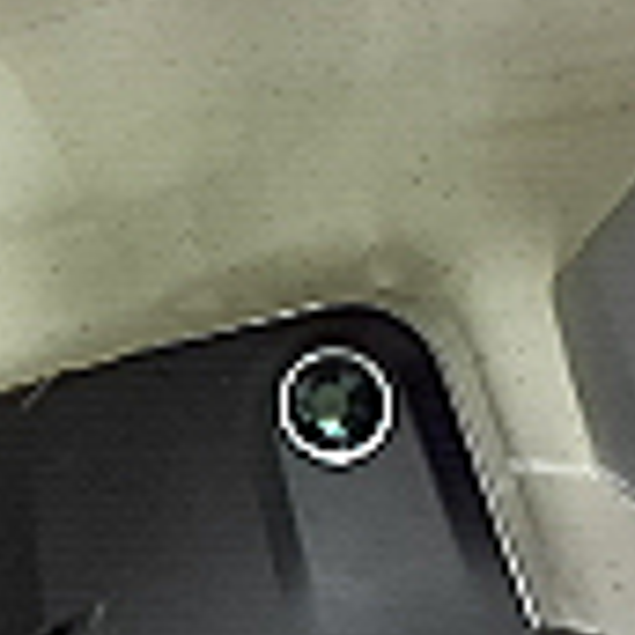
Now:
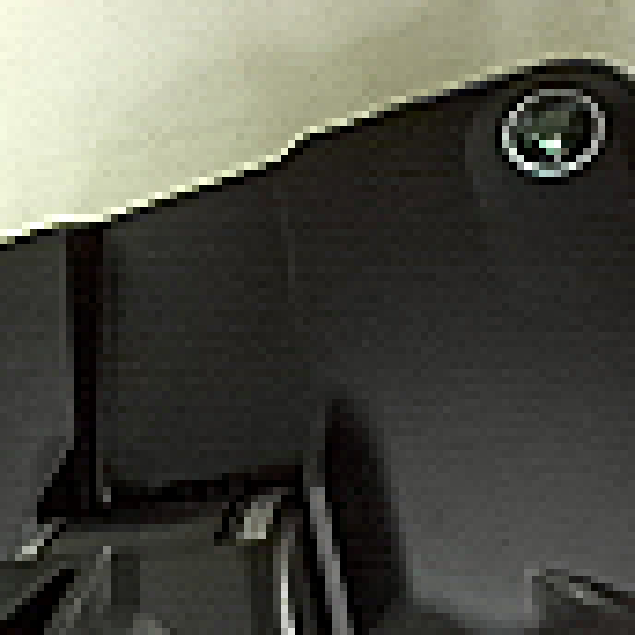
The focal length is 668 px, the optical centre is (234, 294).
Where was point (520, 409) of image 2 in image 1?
out of view
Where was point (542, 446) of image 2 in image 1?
out of view
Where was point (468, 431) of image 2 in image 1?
out of view
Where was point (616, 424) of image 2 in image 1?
out of view
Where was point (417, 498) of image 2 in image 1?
out of view
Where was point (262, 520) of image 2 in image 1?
out of view
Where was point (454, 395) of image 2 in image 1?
out of view
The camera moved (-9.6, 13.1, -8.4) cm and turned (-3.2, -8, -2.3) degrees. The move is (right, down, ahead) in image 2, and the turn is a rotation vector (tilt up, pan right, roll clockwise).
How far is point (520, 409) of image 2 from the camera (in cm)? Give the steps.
Match in image 1: out of view, so can't triangulate
Depth by eye ≈ 38.3 cm
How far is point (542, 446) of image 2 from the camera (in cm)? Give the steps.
Match in image 1: out of view, so can't triangulate
Depth by eye ≈ 37.5 cm
